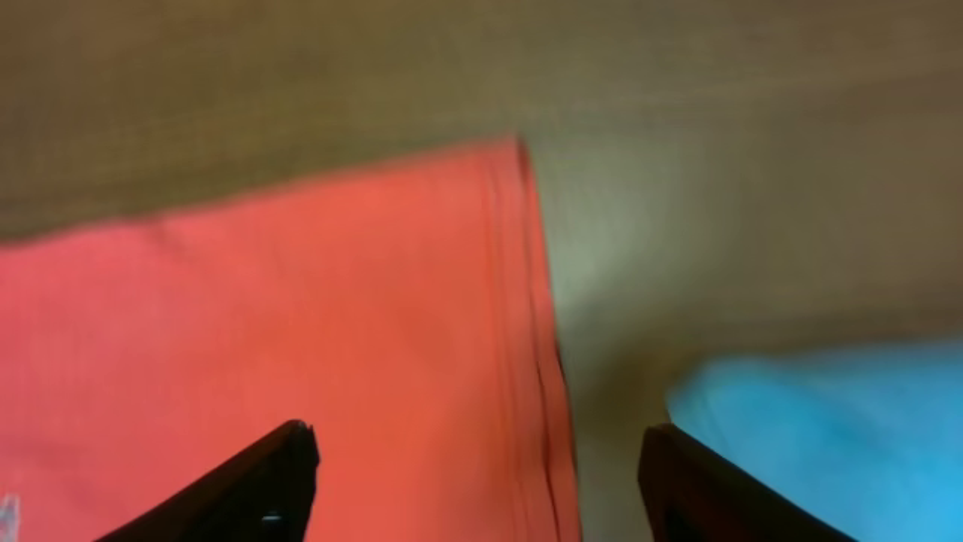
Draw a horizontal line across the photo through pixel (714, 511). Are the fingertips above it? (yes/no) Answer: Yes.
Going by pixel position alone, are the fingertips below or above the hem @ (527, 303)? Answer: Below.
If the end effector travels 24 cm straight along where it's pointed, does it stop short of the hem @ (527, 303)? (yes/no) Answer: No.
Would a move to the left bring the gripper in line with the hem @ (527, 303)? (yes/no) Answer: No.
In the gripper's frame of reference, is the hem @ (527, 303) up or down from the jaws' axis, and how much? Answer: 3.7 cm down.
